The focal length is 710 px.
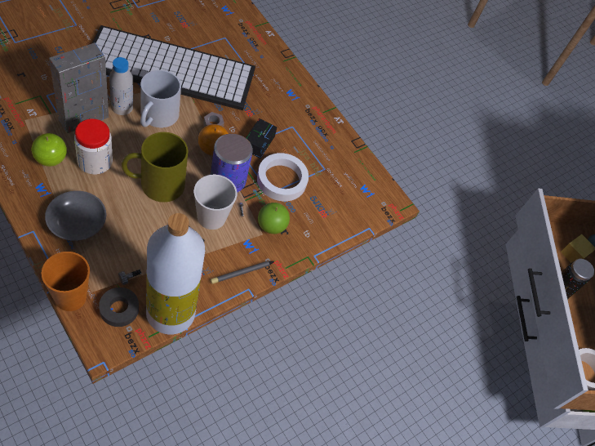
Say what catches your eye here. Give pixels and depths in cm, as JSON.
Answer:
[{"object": "cup", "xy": [67, 278], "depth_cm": 125.6}, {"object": "jar", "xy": [93, 146], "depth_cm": 132.8}, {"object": "bottle", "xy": [173, 275], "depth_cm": 107.1}, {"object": "keyboard", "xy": [182, 61], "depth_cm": 158.0}]

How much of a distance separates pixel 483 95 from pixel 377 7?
0.56 metres

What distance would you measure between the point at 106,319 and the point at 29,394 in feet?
2.36

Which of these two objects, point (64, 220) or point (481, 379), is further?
point (481, 379)

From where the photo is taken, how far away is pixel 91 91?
138.5cm

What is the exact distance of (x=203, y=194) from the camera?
54.17 inches

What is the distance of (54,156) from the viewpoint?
1357mm

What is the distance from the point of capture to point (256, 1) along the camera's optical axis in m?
2.72

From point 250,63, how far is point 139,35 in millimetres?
256

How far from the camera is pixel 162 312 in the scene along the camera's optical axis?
1.19 metres

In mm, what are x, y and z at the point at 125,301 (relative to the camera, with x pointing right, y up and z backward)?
(-308, -141, -1273)

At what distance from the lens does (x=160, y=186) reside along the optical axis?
4.443 feet

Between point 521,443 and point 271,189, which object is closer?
point 271,189

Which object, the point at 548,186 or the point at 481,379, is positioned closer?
the point at 481,379

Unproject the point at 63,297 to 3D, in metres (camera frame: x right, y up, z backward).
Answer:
(-0.390, -0.124, -1.183)

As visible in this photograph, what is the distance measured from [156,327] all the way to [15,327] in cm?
82.0

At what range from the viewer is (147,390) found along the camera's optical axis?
6.131 ft

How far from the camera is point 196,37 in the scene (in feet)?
5.41
